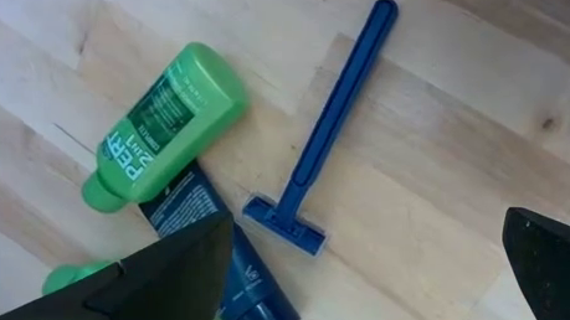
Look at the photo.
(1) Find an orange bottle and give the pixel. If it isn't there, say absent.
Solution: absent
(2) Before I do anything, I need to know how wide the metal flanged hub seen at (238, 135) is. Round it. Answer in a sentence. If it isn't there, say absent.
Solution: absent
